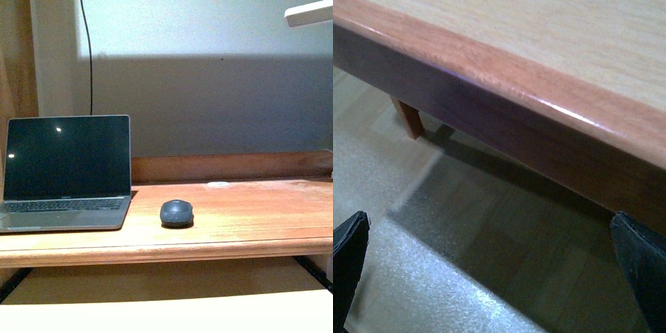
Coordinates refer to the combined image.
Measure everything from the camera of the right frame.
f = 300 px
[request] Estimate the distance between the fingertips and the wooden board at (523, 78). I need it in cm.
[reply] 5.6 cm.
